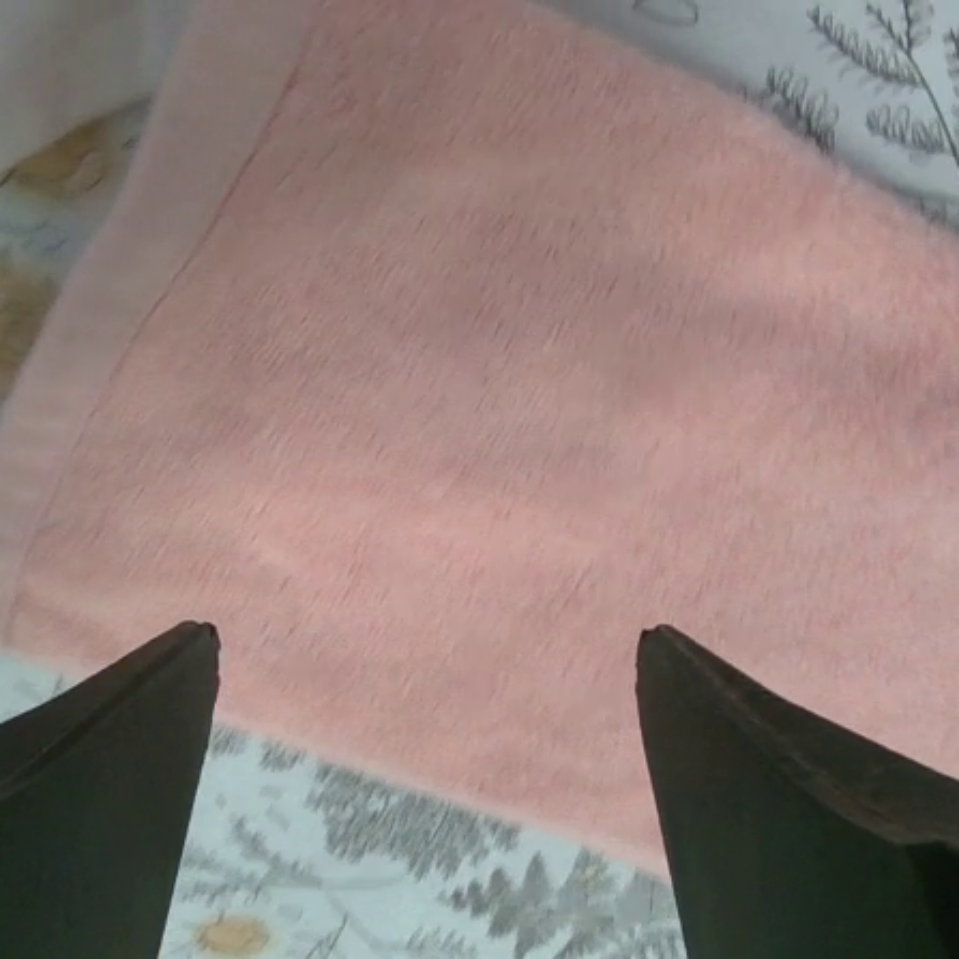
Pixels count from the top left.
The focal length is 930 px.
Input: find the forward offset of the pink towel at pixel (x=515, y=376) from the fingertips along the tool axis
Output: approximately 6.8 centimeters
Input: How far is the pink towel laterally from where the fingertips are?
Output: right: 1.8 centimeters
